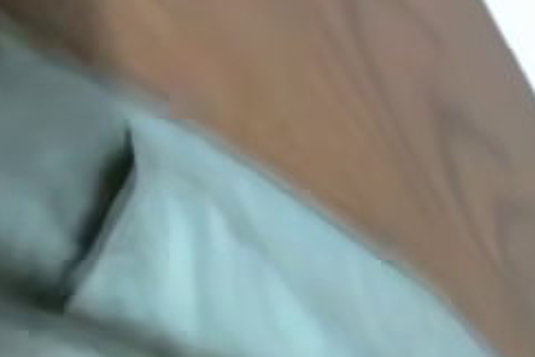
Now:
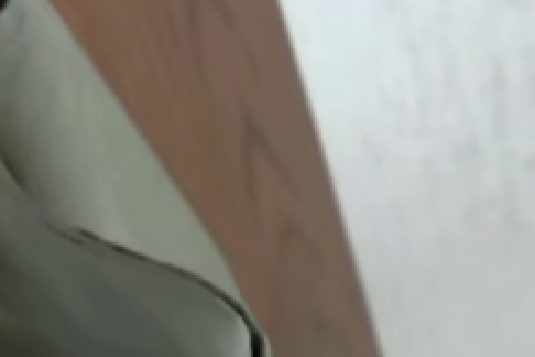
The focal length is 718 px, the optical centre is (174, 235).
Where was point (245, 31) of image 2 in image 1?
[420, 7]
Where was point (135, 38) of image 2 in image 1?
[287, 67]
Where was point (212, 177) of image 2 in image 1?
[403, 182]
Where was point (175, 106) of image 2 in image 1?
[345, 122]
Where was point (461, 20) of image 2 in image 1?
out of view
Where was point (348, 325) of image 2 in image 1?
out of view
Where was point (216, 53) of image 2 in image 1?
[387, 46]
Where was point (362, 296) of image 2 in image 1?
out of view
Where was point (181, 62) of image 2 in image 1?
[346, 72]
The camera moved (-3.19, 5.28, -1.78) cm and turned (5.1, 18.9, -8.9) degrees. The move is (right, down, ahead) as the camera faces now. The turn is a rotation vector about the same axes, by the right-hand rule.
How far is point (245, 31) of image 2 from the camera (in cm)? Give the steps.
Match in image 1: (420, 7)
Lens distortion: small
With the camera's turn undone = (420, 7) rotated by (-5.1, -18.9, 8.9) degrees = (197, 107)
Disparity in y = 107 - 31 = 76 px
Pixels from centre = 107 - 235 = -128 px
Depth = (focal length × move down - pixels from centre × move ahead) / disparity = (718 × 5.28 - (-128) × (-1.78)) / 76 = (3791.04 - 227.84) / 76 = 3563.2 / 76 = 46.9 cm
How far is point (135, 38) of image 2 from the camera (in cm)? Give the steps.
Match in image 1: (287, 67)
Lens distortion: small
With the camera's turn undone = (287, 67) rotated by (-5.1, -18.9, 8.9) degrees = (68, 135)
Disparity in y = 135 - 38 = 97 px
Pixels from centre = 135 - 235 = -100 px
Depth = (focal length × move down - pixels from centre × move ahead) / disparity = (718 × 5.28 - (-100) × (-1.78)) / 97 = (3791.04 - 178) / 97 = 3613.04 / 97 = 37.2 cm
